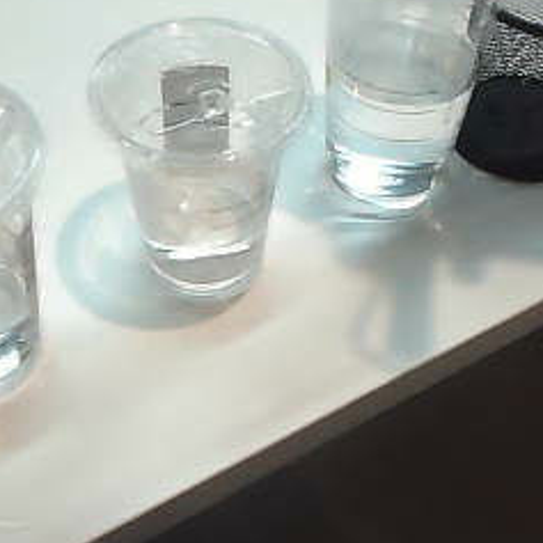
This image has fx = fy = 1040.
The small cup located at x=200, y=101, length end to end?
116 mm

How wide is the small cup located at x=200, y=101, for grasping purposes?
76 mm

